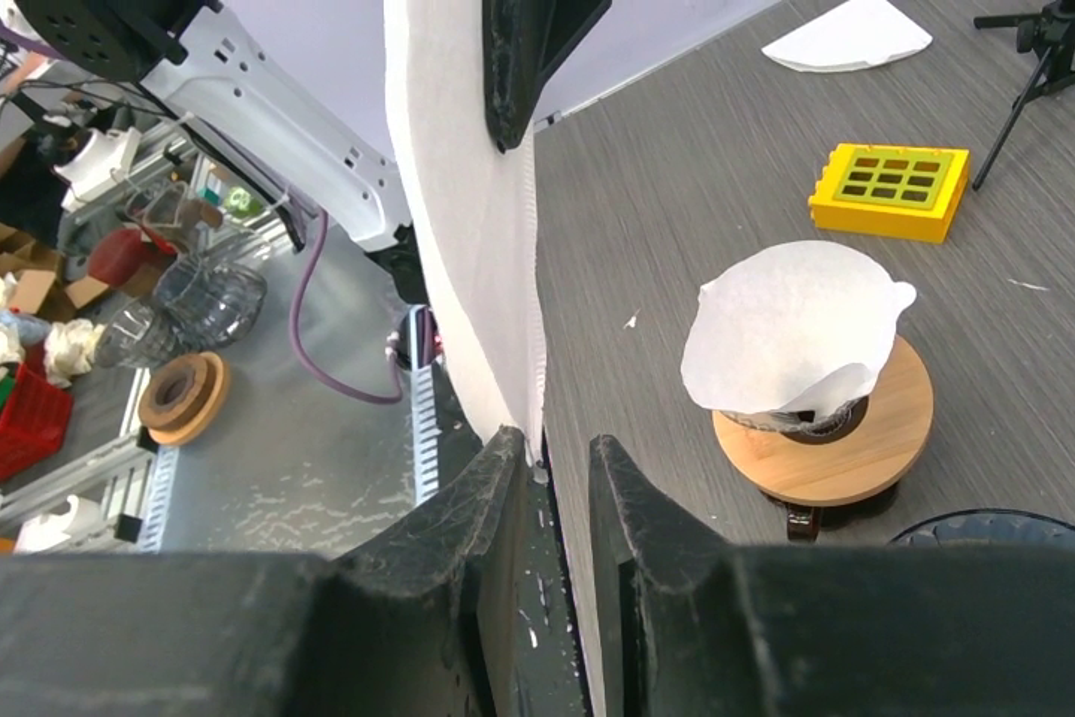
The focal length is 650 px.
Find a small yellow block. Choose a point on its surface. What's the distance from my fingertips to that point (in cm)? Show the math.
Where the fingertips would meet: at (555, 445), depth ≈ 14.9 cm
Small yellow block: at (890, 187), depth ≈ 48.8 cm
Forward = object depth − fingertip depth = 48.8 − 14.9 = 33.9 cm
Right of the fingertips ≈ 24.8 cm
Down from the fingertips ≈ -15.4 cm
Total distance = √(forward² + right² + down²) = √(33.9² + 24.8² + (-15.4)²) = 44.7 cm
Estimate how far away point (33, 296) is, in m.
2.899
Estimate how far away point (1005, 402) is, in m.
0.414
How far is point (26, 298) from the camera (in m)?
2.907
